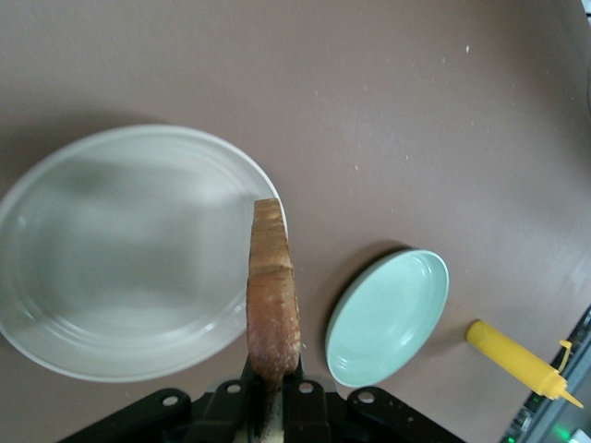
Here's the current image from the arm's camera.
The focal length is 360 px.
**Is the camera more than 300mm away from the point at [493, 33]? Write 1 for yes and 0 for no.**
1

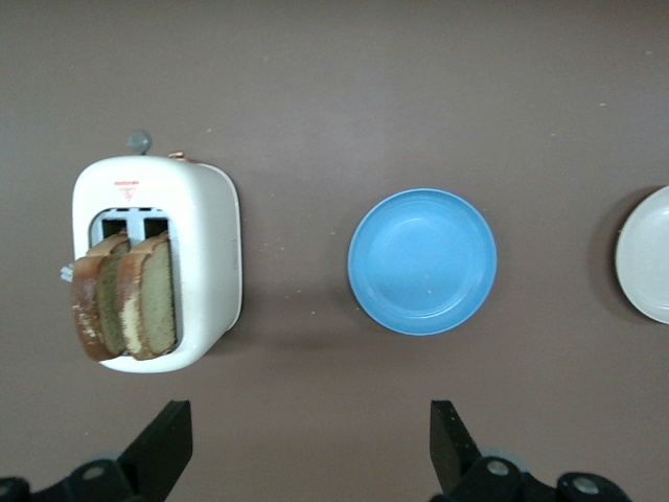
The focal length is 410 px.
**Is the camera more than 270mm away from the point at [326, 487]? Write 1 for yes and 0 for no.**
1

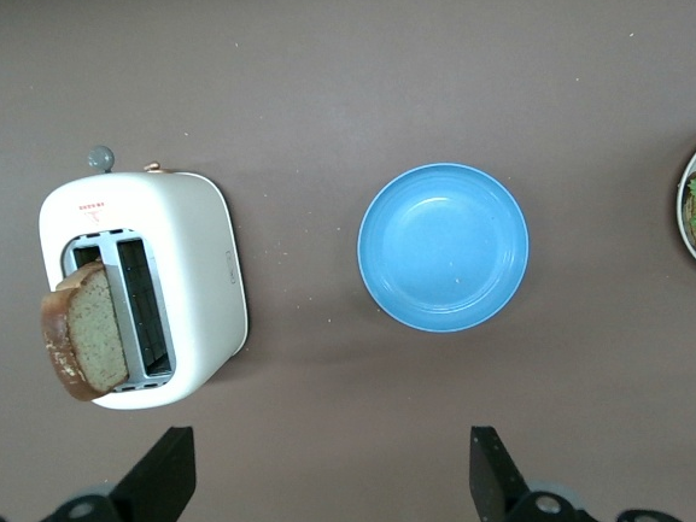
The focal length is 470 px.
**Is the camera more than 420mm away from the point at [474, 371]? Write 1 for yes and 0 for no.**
1

